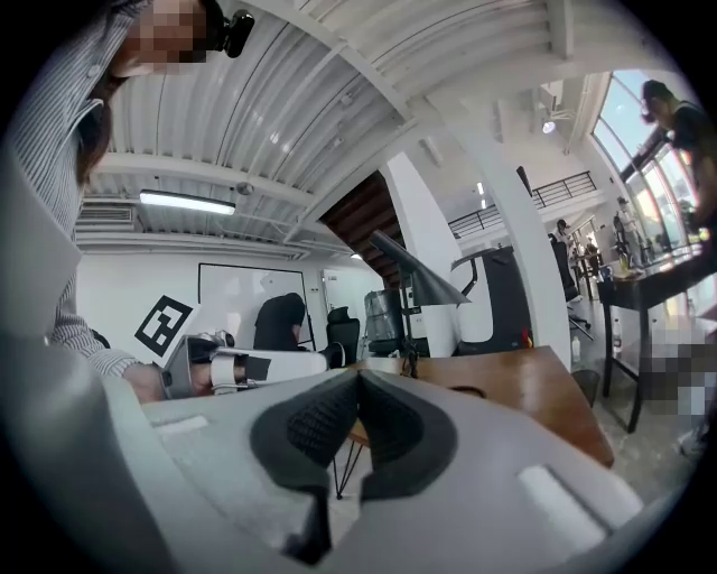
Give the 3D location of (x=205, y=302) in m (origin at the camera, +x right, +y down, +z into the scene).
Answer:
(-1.518, 0.154, 1.320)

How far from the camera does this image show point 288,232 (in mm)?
3004

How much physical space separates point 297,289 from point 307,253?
1.797m

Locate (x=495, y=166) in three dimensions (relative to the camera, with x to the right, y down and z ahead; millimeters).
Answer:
(913, -807, 808)

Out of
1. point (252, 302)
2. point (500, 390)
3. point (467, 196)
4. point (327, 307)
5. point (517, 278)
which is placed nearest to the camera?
point (500, 390)

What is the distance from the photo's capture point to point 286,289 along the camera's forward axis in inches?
75.42

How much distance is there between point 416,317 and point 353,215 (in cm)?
186.0

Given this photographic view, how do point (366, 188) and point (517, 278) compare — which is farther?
point (366, 188)

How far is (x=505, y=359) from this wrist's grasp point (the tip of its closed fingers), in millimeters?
772

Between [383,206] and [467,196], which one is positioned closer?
[383,206]

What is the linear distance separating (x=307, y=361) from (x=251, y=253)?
139.75 inches

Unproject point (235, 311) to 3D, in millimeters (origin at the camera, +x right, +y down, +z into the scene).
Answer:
(-1265, 251, 1492)

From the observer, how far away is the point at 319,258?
4.284 meters

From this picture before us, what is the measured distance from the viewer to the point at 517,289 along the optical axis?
1073 mm

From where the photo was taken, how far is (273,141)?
132.9 centimetres

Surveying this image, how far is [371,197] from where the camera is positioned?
2320 millimetres

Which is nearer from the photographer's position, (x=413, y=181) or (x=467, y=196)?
(x=413, y=181)

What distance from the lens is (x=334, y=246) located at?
3675 mm

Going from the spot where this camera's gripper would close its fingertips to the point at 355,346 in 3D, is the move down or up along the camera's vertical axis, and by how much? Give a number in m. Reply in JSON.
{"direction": "down", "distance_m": 0.543}

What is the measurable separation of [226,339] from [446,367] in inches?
30.39

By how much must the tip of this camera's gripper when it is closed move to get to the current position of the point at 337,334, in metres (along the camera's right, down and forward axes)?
(-0.229, 0.462, 1.653)

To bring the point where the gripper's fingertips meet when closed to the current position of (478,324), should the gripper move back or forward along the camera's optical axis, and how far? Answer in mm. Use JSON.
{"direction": "forward", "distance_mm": 1208}

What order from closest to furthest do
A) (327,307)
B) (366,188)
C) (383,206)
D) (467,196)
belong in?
(366,188) → (383,206) → (327,307) → (467,196)

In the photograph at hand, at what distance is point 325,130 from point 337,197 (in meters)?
0.897

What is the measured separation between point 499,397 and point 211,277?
2.185 metres

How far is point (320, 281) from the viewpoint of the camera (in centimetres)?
416.9

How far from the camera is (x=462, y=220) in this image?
574.9cm
